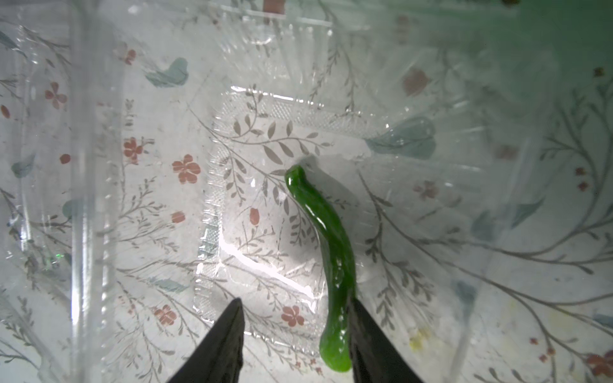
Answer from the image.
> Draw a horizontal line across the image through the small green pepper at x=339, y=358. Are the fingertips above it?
yes
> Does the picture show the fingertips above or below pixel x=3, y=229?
below
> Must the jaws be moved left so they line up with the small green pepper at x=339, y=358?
no
